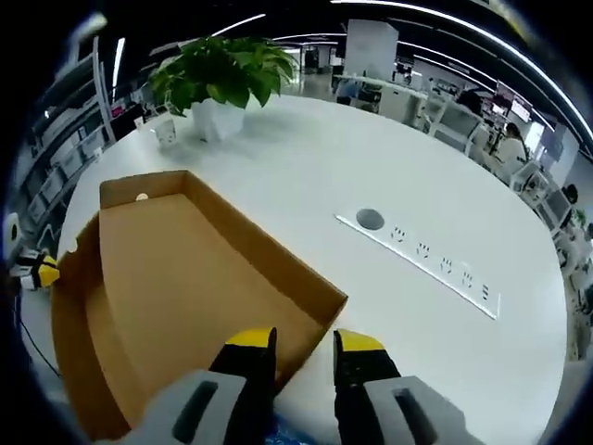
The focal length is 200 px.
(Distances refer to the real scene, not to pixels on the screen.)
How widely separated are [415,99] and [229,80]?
2857mm

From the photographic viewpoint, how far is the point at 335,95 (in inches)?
121.81

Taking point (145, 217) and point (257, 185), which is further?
point (257, 185)

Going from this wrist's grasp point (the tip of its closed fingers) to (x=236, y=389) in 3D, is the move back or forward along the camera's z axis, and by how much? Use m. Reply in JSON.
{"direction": "back", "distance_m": 0.079}

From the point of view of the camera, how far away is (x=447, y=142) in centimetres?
136.7

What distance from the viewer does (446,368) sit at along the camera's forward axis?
13.6 cm

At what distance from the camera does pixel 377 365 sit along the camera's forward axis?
0.210ft

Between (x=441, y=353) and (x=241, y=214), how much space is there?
0.270 meters

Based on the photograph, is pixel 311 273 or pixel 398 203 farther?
pixel 398 203

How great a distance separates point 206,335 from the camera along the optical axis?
13.0 cm

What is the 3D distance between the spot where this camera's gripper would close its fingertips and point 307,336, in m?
0.041

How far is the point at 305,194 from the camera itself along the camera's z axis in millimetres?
296

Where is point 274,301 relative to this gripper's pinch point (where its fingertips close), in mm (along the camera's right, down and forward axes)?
(-40, 4, 49)

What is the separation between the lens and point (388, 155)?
399 millimetres

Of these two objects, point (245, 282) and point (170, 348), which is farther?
point (245, 282)

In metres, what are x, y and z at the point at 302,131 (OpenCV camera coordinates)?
(-0.008, -0.285, 0.464)

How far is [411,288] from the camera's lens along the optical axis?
20.0 centimetres

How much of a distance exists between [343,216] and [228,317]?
194 millimetres

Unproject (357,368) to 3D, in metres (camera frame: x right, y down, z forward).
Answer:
(0.021, 0.052, 0.064)

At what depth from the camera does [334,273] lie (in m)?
0.214

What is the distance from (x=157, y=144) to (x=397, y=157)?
30.28 inches

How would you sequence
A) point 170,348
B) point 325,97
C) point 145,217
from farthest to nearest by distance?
point 325,97, point 145,217, point 170,348

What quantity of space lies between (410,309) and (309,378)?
0.420 feet

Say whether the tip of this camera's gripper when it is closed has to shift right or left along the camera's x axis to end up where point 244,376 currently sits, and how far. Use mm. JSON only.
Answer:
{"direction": "left", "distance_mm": 34}

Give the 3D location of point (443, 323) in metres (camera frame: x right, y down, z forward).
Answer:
(0.159, 0.098, 0.170)

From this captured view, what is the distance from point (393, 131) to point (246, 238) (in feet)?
1.940

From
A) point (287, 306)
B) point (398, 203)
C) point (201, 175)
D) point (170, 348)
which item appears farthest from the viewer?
point (201, 175)
